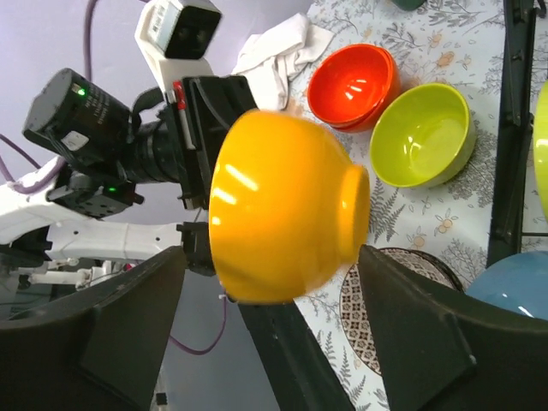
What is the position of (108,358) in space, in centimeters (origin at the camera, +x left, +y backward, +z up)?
(4.1, -8.3, -3.7)

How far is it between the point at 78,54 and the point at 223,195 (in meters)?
0.651

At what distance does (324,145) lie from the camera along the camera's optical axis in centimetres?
15.5

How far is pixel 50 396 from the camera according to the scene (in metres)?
0.065

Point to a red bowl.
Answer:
(353, 84)

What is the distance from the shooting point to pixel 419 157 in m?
0.385

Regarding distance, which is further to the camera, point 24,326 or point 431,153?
point 431,153

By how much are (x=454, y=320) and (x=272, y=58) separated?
669 mm

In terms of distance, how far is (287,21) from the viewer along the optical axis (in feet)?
2.122

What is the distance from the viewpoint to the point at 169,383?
0.819 meters

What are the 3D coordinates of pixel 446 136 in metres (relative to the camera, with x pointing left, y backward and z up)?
(-0.187, -0.363, 0.079)

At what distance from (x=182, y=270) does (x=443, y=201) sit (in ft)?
1.010

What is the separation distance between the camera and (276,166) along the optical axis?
0.144 metres

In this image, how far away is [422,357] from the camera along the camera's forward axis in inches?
3.39

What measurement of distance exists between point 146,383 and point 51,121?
0.214 metres

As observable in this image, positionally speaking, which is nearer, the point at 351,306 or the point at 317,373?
the point at 351,306

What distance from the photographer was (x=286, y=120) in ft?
0.508

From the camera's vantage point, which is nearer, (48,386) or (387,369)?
(48,386)
